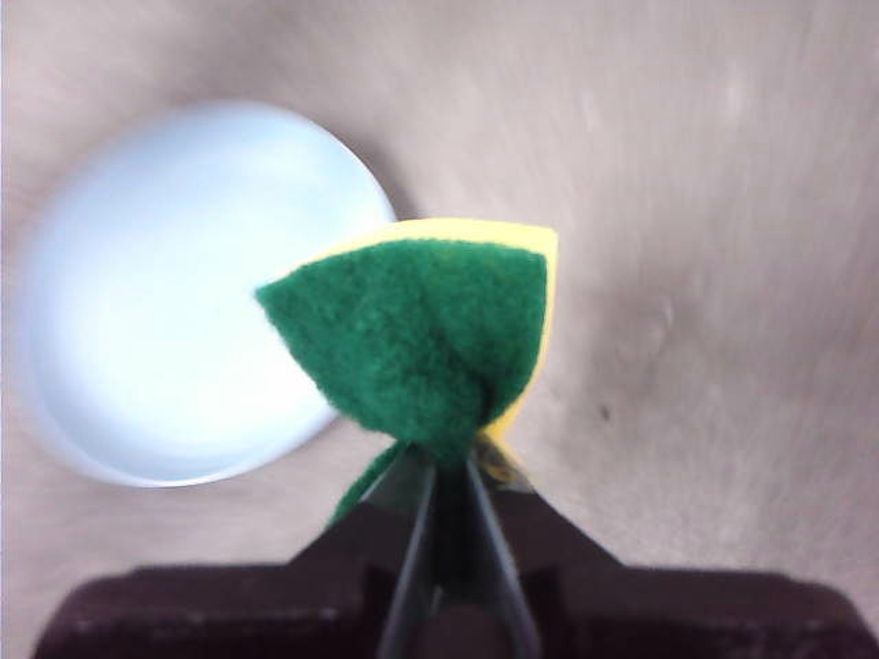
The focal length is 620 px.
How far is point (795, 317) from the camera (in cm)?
28.9
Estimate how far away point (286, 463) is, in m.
0.301
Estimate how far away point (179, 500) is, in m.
0.303
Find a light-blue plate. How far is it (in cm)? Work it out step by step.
Position in the image: (160, 376)
Edge pixels: (133, 484), (252, 104)
Size in pixels = √((252 − 133)² + (484 − 104)²) = 398 px
Physical size ≈ 21.3 cm
Depth = focal length × physical size / size in pixels = 620 × 21.3 / 398 = 33.2 cm
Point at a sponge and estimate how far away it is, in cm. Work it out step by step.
Position in the image: (416, 323)
Edge pixels: (319, 387), (551, 295)
Size in pixels = √((551 − 319)² + (387 − 295)²) = 250 px
Physical size ≈ 5.5 cm
Depth = focal length × physical size / size in pixels = 620 × 5.5 / 250 = 13.6 cm
